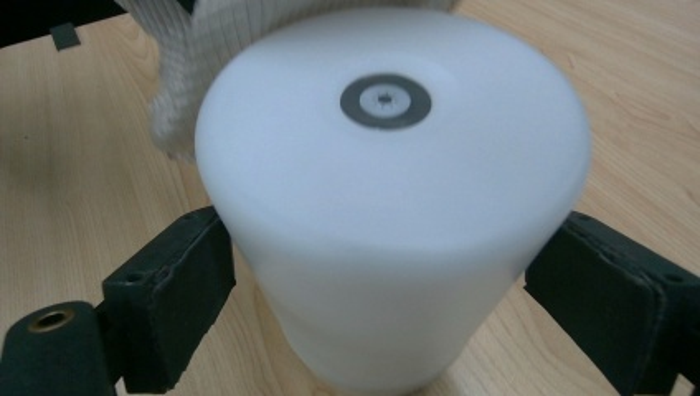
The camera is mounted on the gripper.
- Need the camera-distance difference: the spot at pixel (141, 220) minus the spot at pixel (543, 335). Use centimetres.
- About 4.8cm
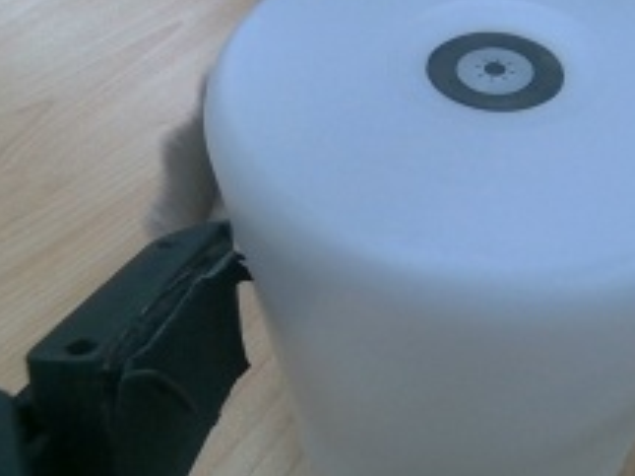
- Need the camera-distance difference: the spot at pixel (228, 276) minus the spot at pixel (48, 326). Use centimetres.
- About -12.6cm
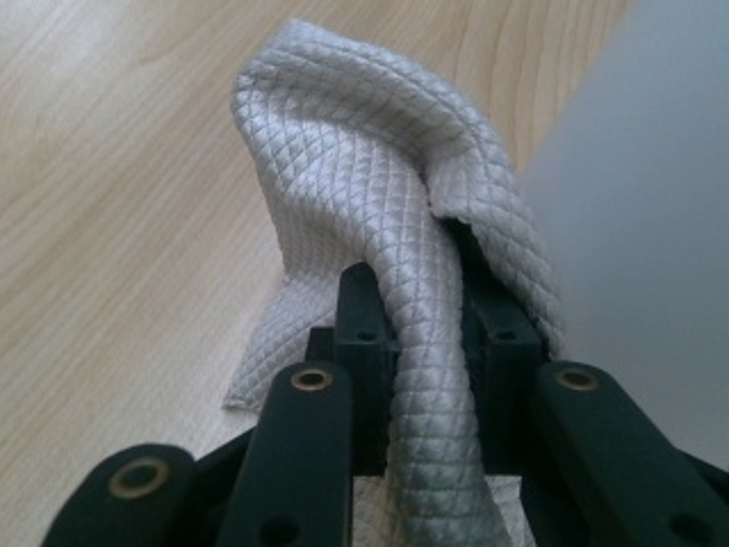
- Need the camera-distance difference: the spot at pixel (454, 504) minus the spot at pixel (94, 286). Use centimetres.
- About -6.3cm
